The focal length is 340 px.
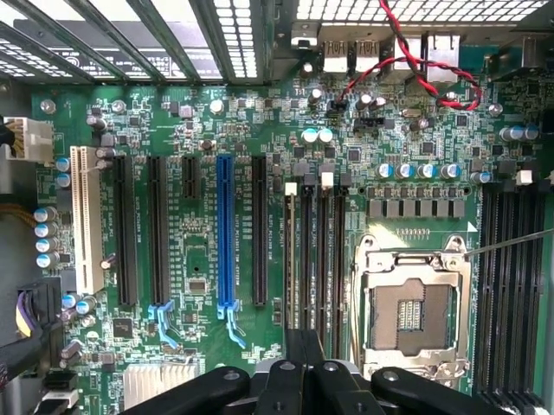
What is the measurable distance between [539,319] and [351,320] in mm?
125

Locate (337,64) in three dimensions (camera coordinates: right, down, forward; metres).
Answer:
(0.034, -0.082, 0.190)

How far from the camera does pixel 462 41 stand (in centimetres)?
18.7

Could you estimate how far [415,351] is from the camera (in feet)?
0.72

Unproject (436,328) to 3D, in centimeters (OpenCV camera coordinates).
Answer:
(10.3, 7.6, 21.8)

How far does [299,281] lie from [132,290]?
104mm

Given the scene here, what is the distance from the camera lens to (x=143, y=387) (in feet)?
0.69

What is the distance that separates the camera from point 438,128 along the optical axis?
21.0cm

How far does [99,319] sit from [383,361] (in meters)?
0.18

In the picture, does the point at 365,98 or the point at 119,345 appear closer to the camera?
the point at 365,98

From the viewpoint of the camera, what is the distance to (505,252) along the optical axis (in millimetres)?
214

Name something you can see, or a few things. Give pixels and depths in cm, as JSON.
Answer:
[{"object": "CPU socket", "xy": [414, 316], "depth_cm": 21.9}, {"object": "stick", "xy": [289, 259], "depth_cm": 21.2}]

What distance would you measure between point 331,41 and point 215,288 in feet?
0.53

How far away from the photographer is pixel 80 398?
218mm

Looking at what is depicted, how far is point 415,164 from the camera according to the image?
0.21m

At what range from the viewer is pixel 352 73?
0.645 ft

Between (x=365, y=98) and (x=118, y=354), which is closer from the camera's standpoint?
(x=365, y=98)
